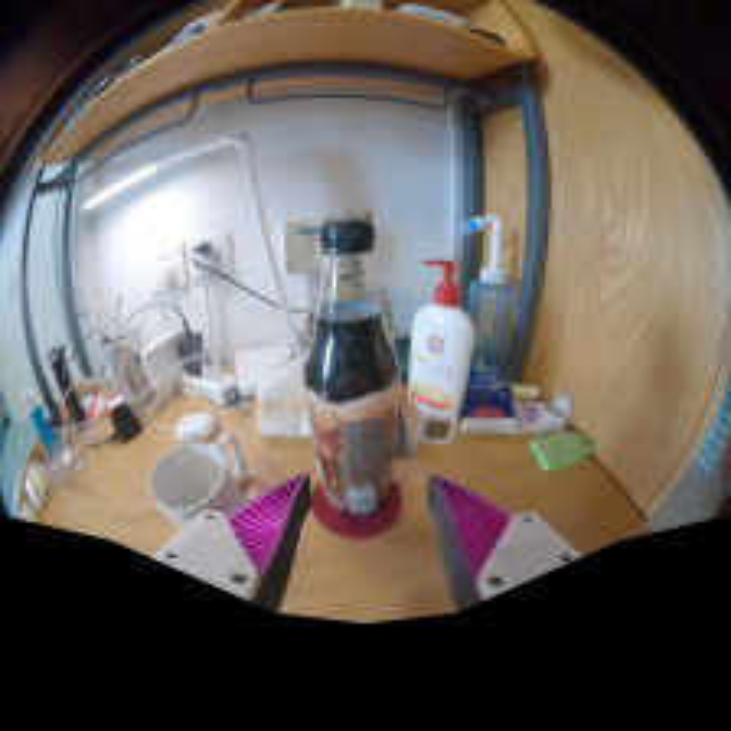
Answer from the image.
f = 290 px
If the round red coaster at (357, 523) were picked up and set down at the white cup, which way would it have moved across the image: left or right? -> Left.
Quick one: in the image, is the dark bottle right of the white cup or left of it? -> Right.
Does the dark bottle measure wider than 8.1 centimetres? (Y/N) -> N.
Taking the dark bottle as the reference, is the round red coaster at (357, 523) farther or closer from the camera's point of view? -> Farther.
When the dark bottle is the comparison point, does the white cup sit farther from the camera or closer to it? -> Farther.
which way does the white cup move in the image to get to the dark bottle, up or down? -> Up.
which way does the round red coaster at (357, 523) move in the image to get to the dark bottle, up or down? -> Up.
